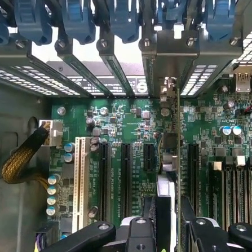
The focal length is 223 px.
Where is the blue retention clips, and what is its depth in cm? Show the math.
Pixel: (126, 15)
Edges: (110, 17), (138, 15)
Apparent size = √((138 - 110)² + (17 - 15)²) = 28 px
Physical size ≈ 1.2 cm
Depth = focal length × physical size / apparent size = 223 × 1.2 / 28 = 9.6 cm
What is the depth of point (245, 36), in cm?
11.7
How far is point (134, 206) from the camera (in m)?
0.205
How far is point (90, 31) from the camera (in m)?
0.096
